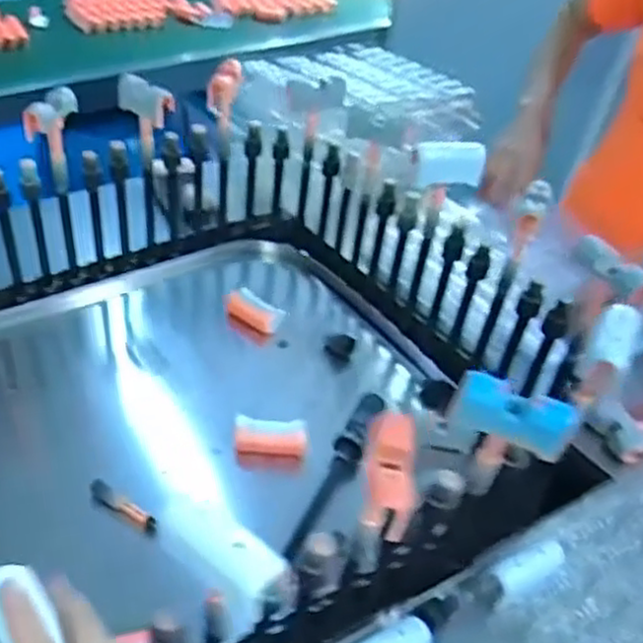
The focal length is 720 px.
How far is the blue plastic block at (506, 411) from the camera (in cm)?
48.5
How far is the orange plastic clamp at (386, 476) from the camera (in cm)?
43.6
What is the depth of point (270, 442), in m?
0.764
